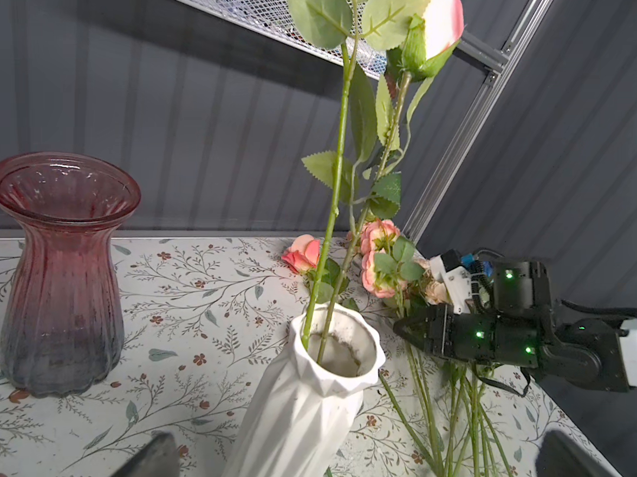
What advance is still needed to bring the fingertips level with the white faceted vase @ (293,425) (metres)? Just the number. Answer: 0.110
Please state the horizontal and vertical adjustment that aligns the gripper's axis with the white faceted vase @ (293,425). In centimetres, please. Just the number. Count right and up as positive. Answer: [-4.2, -12.8]
